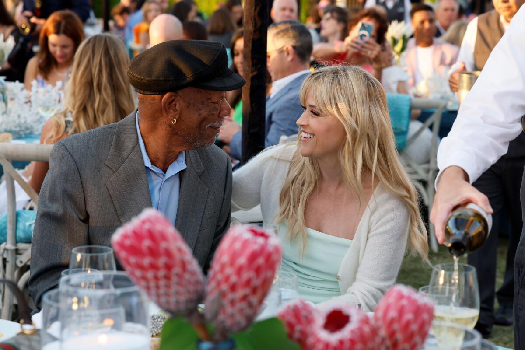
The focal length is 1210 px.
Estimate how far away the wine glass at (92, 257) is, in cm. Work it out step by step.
Edge pixels: (70, 258), (115, 258)
Physical size ~ 8.5 cm
Apparent size = 115 - 70 = 45 px
Distance from the camera = focal length * physical size / apparent size = 1210 * 8.5 / 45 = 228.6 cm
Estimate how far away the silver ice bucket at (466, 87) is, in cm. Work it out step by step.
Edge pixels: (477, 71), (459, 103)
Physical size ~ 11.9 cm
Apparent size = sqrt((477 - 459)**2 + (103 - 71)**2) = 37 px
Distance from the camera = focal length * physical size / apparent size = 1210 * 11.9 / 37 = 389.2 cm
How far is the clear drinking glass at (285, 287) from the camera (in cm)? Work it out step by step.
Edge pixels: (281, 268), (286, 303)
Physical size ~ 6.9 cm
Apparent size = sqrt((286 - 281)**2 + (303 - 268)**2) = 35 px
Distance from the camera = focal length * physical size / apparent size = 1210 * 6.9 / 35 = 238.5 cm
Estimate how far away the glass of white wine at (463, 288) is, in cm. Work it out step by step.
Edge pixels: (456, 261), (456, 323)
Physical size ~ 11.5 cm
Apparent size = 323 - 261 = 62 px
Distance from the camera = focal length * physical size / apparent size = 1210 * 11.5 / 62 = 224.4 cm
